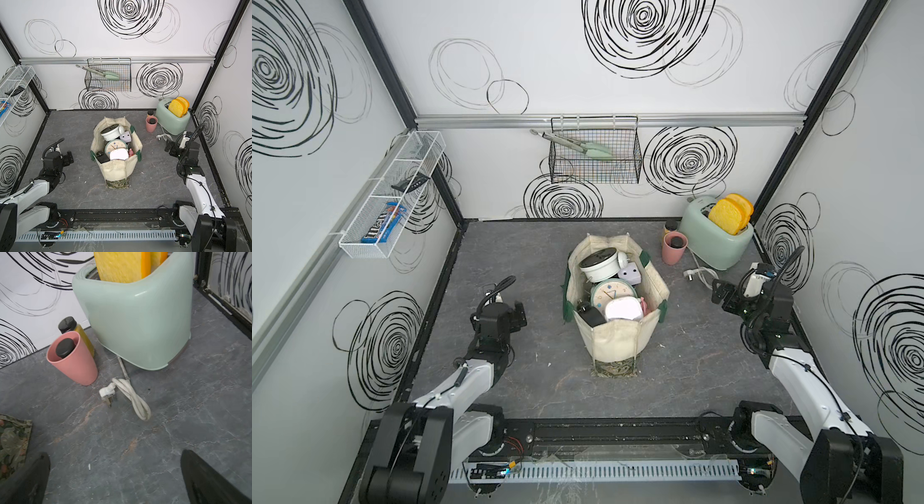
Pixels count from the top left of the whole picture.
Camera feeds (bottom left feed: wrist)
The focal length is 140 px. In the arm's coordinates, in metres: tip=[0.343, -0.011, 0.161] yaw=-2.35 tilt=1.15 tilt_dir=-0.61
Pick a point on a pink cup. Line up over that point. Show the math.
Pink cup: at (73, 361)
Where the gripper would land: (151, 477)
Error right in the picture ≈ -0.107 m
Error up in the picture ≈ 0.165 m
Picture right, in the arm's axes = (cos(yaw), sin(yaw)) = (cos(-2.35), sin(-2.35)) = (-0.703, -0.711)
Picture up, in the arm's axes = (-sin(yaw), cos(yaw)) = (0.711, -0.703)
Move = error right * picture right + error up * picture up = -0.107 * (-0.703, -0.711) + 0.165 * (0.711, -0.703) = (0.193, -0.040) m
New position = tip + move = (0.343, -0.011) + (0.193, -0.040) = (0.536, -0.051) m
Length of the move = sqrt(0.193^2 + (-0.040)^2) = 0.197 m
Lined up already (within 0.02 m)? 0.197 >= 0.02, so no
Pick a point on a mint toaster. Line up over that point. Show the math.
Mint toaster: at (139, 323)
Where the gripper would land: (151, 477)
Error right in the picture ≈ 0.027 m (as if seen from straight overhead; perspective puts the point's pixel left of the landing spot)
Error up in the picture ≈ 0.166 m
Picture right, in the arm's axes = (cos(yaw), sin(yaw)) = (cos(-2.35), sin(-2.35)) = (-0.703, -0.711)
Picture up, in the arm's axes = (-sin(yaw), cos(yaw)) = (0.711, -0.703)
Move = error right * picture right + error up * picture up = 0.027 * (-0.703, -0.711) + 0.166 * (0.711, -0.703) = (0.099, -0.136) m
New position = tip + move = (0.343, -0.011) + (0.099, -0.136) = (0.442, -0.147) m
Length of the move = sqrt(0.099^2 + (-0.136)^2) = 0.168 m
Lined up already (within 0.02 m)? 0.168 >= 0.02, so no
